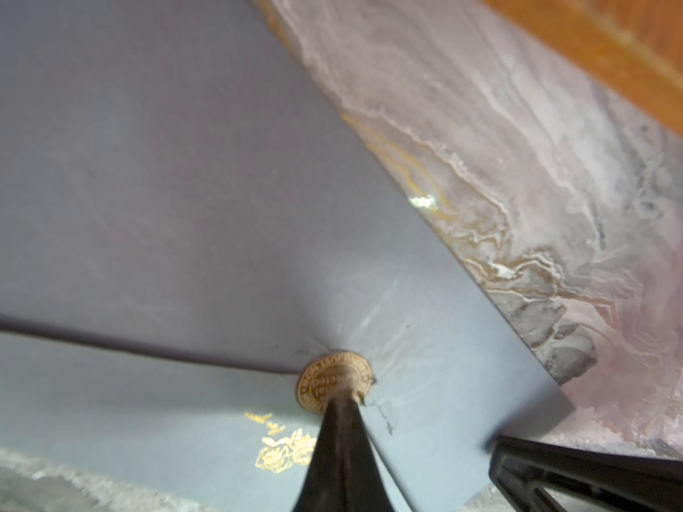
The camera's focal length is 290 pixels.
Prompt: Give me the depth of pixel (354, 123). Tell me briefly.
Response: 64 mm from the camera.

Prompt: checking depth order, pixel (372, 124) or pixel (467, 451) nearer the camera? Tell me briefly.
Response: Closer: pixel (372, 124)

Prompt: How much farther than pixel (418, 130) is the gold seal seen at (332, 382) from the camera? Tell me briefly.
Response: It's 25 mm farther away.

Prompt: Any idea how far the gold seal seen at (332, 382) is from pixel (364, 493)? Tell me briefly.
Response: Close to 33 mm.

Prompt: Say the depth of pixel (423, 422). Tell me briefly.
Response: Maybe 111 mm.

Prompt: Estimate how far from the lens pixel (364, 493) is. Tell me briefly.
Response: About 61 mm from the camera.

